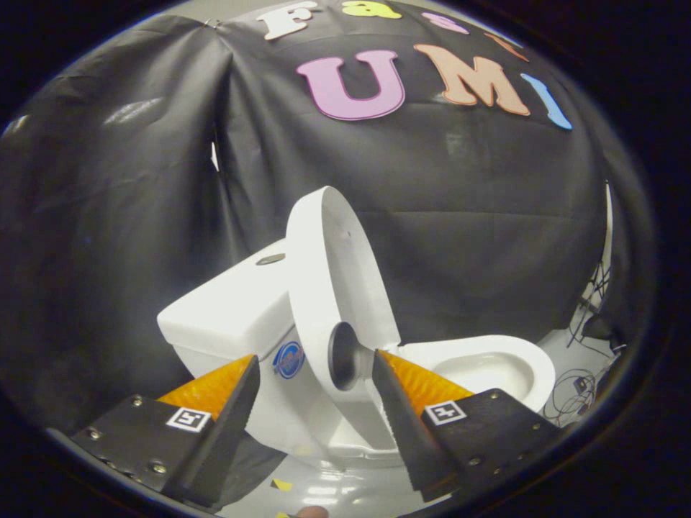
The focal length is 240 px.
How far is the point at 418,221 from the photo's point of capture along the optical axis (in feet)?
2.20

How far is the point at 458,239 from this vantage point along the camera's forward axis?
66.3 centimetres

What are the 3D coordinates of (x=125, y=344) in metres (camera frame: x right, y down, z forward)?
(-0.480, 0.216, 0.315)

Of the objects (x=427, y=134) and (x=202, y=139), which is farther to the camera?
(x=427, y=134)

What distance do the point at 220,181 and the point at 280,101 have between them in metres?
0.38

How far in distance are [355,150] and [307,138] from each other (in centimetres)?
15.7

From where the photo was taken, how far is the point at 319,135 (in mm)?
627

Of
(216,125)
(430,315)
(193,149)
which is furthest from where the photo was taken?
(430,315)

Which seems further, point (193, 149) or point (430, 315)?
point (430, 315)

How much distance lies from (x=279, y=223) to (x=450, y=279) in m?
0.58

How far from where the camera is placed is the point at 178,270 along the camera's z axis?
44.3 centimetres

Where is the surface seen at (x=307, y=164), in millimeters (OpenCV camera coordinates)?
(-107, -334, 663)

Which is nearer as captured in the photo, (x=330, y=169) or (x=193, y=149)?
(x=193, y=149)

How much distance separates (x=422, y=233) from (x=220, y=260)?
582mm

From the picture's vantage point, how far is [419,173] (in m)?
0.62

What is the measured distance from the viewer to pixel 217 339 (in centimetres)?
14.0

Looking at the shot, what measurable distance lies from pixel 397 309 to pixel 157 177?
0.84m

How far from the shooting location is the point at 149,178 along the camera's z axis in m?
0.36

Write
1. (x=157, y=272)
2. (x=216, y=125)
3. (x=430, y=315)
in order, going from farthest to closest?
1. (x=430, y=315)
2. (x=216, y=125)
3. (x=157, y=272)

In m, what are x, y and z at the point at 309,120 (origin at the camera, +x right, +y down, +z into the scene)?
(-0.096, -0.500, 0.612)

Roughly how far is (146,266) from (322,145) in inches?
24.01

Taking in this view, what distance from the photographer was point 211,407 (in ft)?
0.22

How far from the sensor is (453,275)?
0.70 m
